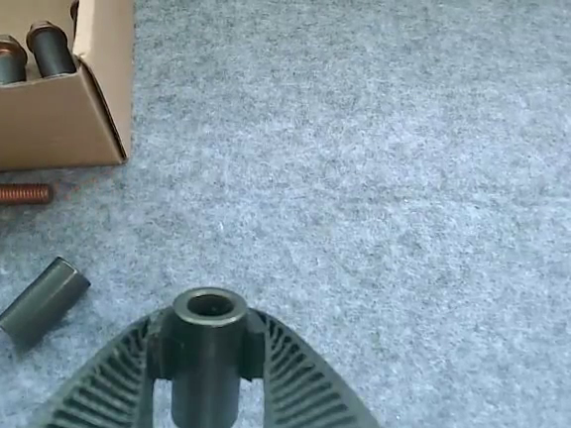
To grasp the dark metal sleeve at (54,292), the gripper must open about 2 cm.
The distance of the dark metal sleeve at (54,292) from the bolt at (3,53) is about 12 cm.
